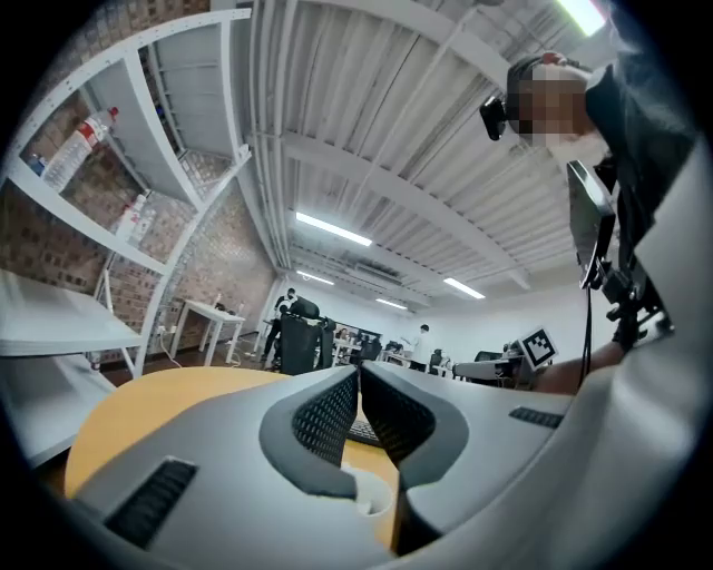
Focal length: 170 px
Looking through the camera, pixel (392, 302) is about 4.7 m away.
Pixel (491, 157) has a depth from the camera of 1.2 m.
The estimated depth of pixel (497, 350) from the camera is 2.9 m.
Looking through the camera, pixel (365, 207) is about 2.5 m away.
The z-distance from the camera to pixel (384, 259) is 3.6 m.
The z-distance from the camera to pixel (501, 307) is 3.2 m.
